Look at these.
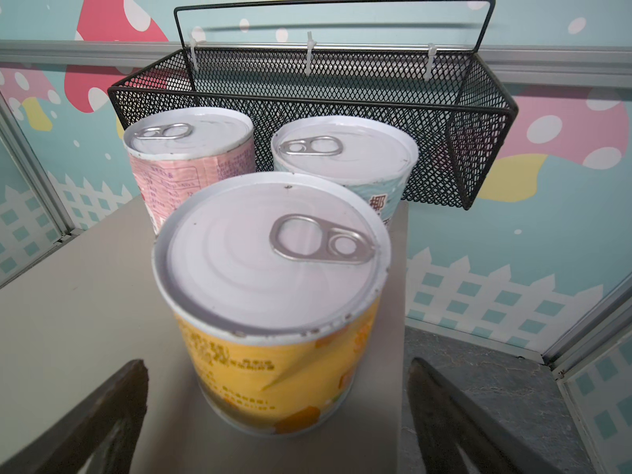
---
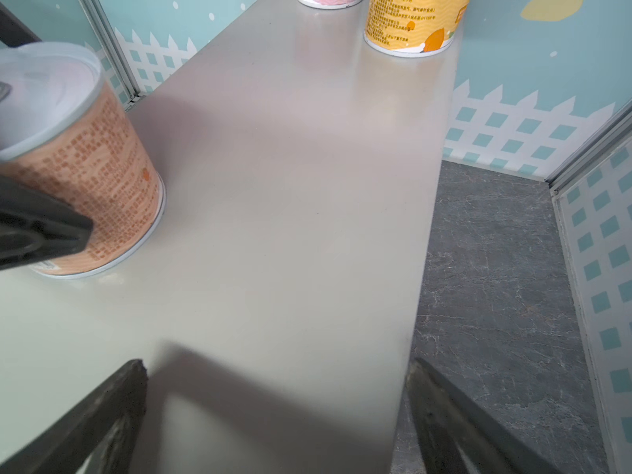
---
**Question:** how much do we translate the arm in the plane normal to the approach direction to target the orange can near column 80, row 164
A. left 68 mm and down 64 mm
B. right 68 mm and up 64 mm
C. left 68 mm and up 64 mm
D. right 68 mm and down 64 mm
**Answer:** C. left 68 mm and up 64 mm

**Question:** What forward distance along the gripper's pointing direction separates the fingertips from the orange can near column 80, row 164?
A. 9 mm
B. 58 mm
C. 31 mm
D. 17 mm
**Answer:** C. 31 mm

